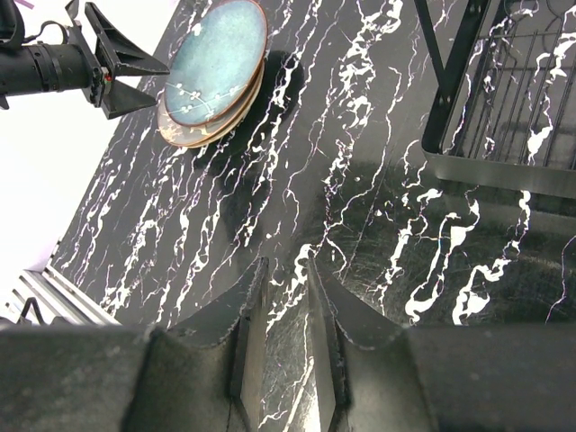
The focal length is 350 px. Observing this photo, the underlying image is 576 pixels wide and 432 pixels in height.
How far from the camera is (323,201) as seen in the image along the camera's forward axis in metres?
0.41

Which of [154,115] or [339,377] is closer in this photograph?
[339,377]

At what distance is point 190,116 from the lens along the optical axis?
21.19 inches

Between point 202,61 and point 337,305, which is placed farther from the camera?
point 202,61

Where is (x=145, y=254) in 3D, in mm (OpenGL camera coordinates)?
(-225, -53, -540)

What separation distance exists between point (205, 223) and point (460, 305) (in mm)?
335

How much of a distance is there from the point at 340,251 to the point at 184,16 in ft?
2.09

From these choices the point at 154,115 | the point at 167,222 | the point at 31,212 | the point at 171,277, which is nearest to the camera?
the point at 171,277

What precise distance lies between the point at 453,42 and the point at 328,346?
385 millimetres

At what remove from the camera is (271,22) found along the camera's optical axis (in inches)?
22.27

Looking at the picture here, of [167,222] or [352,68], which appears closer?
[352,68]

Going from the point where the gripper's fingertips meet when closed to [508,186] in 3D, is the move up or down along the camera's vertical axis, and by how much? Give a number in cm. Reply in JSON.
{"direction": "up", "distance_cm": 4.8}

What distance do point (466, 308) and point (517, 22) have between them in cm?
29.5

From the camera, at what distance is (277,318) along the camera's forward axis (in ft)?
1.27

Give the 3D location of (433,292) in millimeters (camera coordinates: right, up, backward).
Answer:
(127, -66, -315)

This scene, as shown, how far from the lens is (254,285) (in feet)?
0.35

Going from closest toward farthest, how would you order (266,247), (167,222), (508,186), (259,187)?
1. (508,186)
2. (266,247)
3. (259,187)
4. (167,222)

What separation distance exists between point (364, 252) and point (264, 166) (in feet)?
0.62

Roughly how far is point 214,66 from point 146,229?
0.28 m

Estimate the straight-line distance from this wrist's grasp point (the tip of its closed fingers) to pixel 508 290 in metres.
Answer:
0.23

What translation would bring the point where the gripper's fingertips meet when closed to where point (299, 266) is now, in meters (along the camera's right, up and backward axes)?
(0.010, -0.033, -0.245)

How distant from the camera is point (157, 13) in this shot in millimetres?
813

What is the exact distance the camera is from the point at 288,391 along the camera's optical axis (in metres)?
0.35

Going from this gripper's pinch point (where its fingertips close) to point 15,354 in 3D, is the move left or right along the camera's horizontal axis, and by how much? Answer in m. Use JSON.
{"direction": "left", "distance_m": 0.024}

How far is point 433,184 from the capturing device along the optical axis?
1.137 feet

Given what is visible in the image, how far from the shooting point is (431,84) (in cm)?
38.3

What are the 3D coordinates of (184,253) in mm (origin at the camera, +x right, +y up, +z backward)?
(-152, -47, -497)
